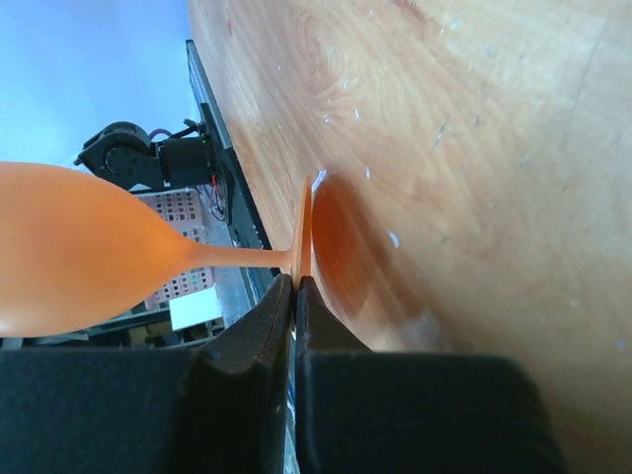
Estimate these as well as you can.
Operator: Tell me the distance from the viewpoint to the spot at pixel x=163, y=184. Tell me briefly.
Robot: Its depth is about 46.3 cm.
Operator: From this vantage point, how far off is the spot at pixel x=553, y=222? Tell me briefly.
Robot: 7.2 cm or so.
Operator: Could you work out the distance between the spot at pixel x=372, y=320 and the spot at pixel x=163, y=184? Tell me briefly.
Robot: Best guess: 38.3 cm.
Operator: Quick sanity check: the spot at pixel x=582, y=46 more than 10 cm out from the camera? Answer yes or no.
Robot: no
